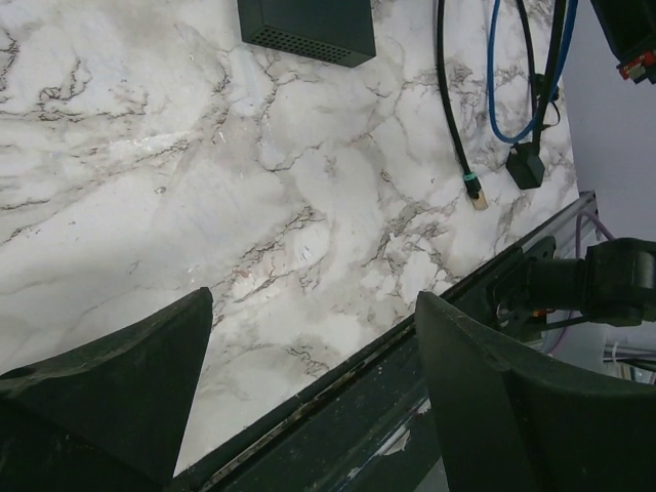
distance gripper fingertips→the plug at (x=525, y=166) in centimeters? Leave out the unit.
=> 42.6
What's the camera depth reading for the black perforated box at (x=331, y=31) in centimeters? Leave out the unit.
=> 26.6
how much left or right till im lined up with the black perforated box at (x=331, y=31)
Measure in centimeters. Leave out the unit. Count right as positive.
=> +0.7
